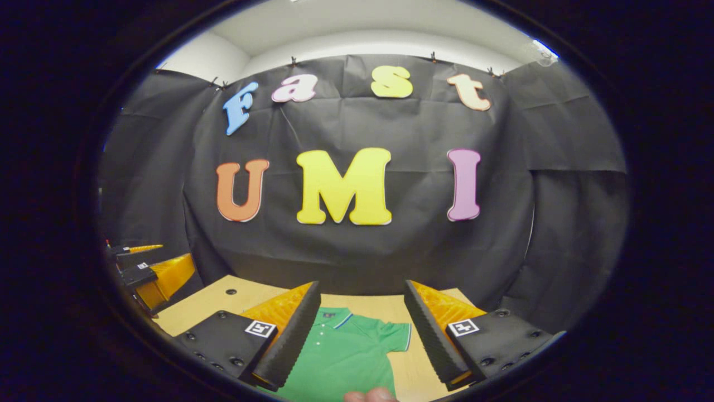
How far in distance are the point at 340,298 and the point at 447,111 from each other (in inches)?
38.62

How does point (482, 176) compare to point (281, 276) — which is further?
point (281, 276)

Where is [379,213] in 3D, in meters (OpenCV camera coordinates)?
(0.073, 0.028, 0.612)

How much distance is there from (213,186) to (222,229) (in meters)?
0.237

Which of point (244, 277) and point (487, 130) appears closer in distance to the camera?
point (487, 130)

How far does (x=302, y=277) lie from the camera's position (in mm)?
642

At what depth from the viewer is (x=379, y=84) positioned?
2.024 ft

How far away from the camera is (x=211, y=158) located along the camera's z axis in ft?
2.053

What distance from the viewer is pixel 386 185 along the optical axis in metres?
0.612

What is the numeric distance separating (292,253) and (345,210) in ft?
0.932

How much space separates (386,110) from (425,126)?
0.572 feet

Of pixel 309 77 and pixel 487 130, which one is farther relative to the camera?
pixel 309 77

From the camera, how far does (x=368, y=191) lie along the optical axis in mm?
614

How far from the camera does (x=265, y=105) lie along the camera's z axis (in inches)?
24.59

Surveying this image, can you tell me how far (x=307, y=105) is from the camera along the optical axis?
0.625m

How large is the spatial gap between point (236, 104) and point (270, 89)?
0.209 m

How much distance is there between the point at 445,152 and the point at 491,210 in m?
0.322

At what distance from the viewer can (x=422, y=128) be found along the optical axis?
0.606 m

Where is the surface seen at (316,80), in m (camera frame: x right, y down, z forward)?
(-0.201, -0.671, 0.629)

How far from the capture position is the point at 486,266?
58.7 cm

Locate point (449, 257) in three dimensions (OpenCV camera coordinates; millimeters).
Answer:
(355, 225, 606)
